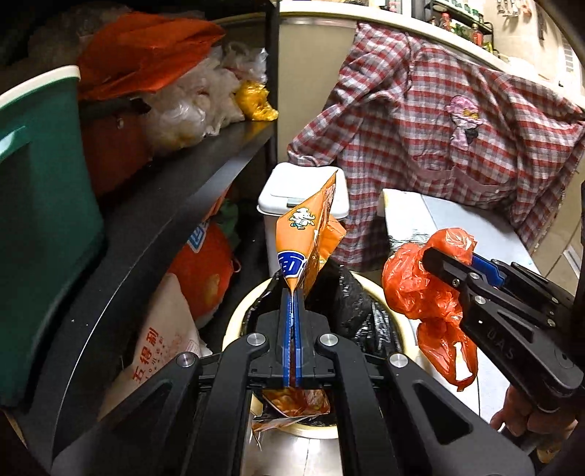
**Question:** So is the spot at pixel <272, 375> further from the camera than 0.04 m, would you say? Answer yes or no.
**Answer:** yes

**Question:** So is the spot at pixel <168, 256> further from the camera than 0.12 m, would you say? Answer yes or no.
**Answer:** yes

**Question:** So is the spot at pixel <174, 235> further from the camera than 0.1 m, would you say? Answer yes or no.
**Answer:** yes

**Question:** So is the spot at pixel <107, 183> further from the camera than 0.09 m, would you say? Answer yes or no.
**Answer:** yes

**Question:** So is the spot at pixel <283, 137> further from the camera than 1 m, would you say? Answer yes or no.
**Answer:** no

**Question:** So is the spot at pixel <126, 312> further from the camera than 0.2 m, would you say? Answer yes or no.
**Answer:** no

